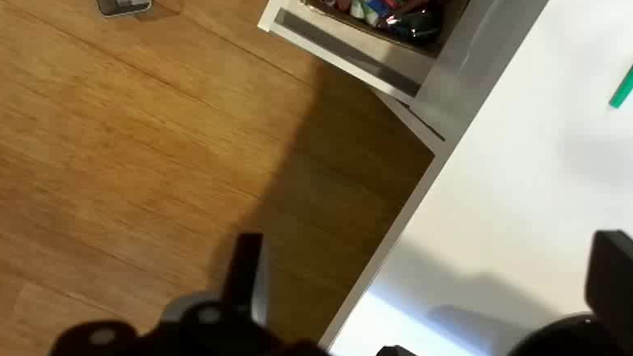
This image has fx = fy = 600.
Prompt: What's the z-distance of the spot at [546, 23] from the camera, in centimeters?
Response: 52.5 centimeters

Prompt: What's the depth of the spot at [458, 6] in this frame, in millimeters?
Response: 807 millimeters

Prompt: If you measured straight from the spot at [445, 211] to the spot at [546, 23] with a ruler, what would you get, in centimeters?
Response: 19.0 centimeters

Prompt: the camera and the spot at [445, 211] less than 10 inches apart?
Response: Nope

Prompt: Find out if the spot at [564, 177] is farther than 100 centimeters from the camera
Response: Nope

